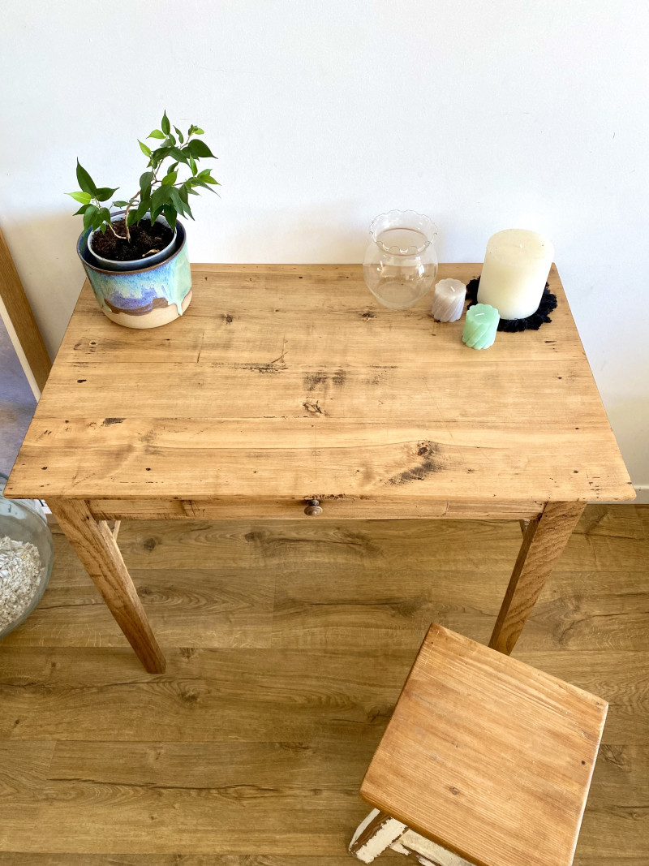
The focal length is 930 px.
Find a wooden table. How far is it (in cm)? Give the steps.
Pixel: (316, 424)
Endpoints: (31, 424), (607, 424)
Span in the image = 607 - 31 = 576 px
True span ≈ 83.7 cm
Distance = focal length × true span / span in the image = 930 × 83.7 / 576 = 135.1 cm
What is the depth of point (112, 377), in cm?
138.9
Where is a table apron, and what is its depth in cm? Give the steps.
Pixel: (298, 510)
Endpoints: (88, 503), (541, 510)
Span in the image = √((541 - 88)² + (510 - 503)²) = 453 px
True span ≈ 64.8 cm
Distance = focal length × true span / span in the image = 930 × 64.8 / 453 = 133.0 cm
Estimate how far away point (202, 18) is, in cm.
129.6
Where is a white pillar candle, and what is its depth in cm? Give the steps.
Pixel: (515, 272)
Endpoints: (503, 318), (526, 230)
Span in the image = √((526 - 503)² + (318 - 230)²) = 91 px
True span ≈ 13.9 cm
Distance = focal length × true span / span in the image = 930 × 13.9 / 91 = 142.1 cm
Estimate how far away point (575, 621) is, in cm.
180.7
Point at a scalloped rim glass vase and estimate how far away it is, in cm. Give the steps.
Pixel: (401, 258)
Endpoints: (394, 309), (406, 210)
Span in the image = √((406 - 394)² + (309 - 210)²) = 100 px
True span ≈ 15.9 cm
Distance = focal length × true span / span in the image = 930 × 15.9 / 100 = 147.9 cm
